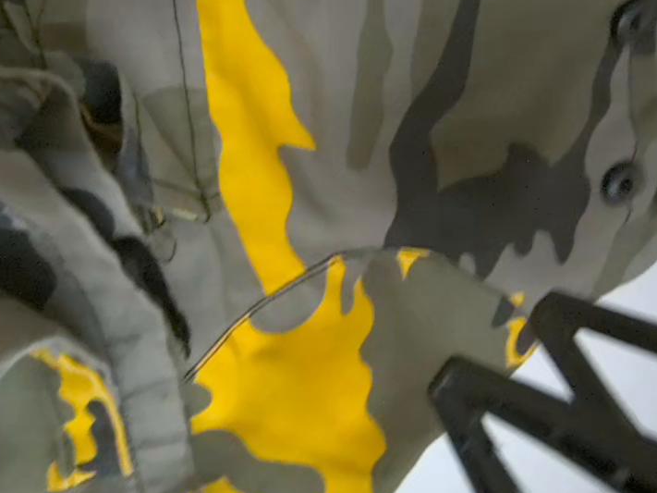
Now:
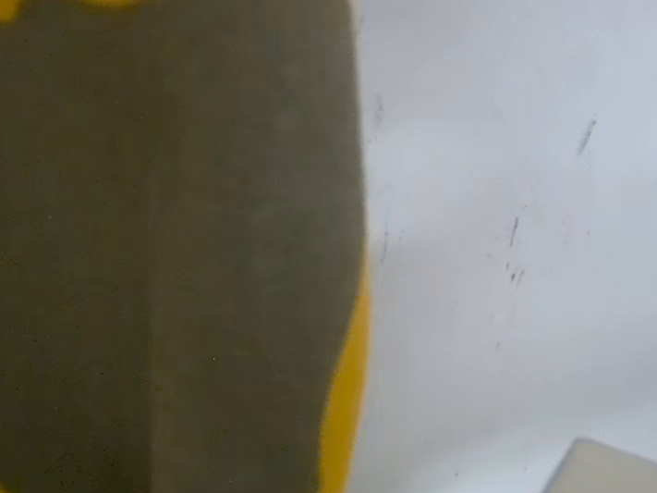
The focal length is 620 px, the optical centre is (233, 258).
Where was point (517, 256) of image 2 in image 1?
hidden
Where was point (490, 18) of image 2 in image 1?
out of view
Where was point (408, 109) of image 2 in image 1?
hidden
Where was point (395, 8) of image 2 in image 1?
out of view
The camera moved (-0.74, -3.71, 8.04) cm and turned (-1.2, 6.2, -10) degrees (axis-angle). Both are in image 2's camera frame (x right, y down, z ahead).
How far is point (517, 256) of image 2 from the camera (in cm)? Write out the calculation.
Same point in image 1: hidden, so can't triangulate
Depth by eye ≈ 22.7 cm
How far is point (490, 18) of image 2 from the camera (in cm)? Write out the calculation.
Same point in image 1: out of view, so can't triangulate
Depth by eye ≈ 18.8 cm
